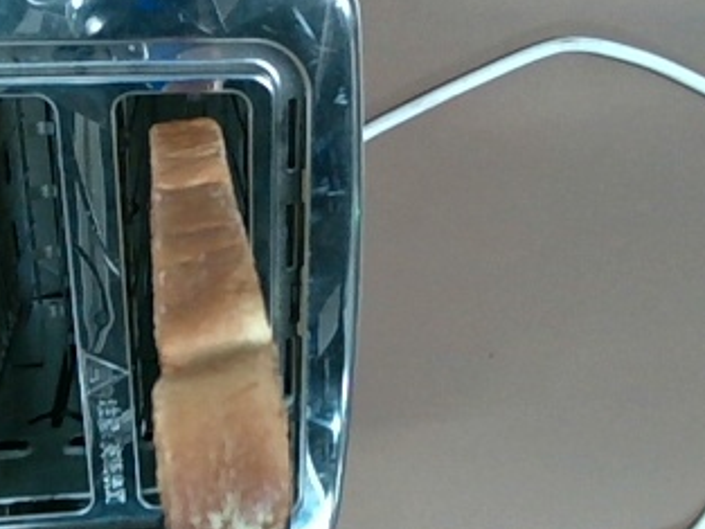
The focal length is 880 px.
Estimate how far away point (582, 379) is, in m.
0.512
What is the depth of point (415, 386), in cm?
49.8
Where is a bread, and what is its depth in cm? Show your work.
Pixel: (217, 338)
Endpoints: (157, 358), (277, 351)
Span in pixels = sqrt((277 - 157)**2 + (358 - 351)**2) = 120 px
Physical span ~ 1.9 cm
Distance from the camera = focal length * physical span / span in pixels = 880 * 1.9 / 120 = 13.9 cm
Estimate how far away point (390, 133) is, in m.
0.440
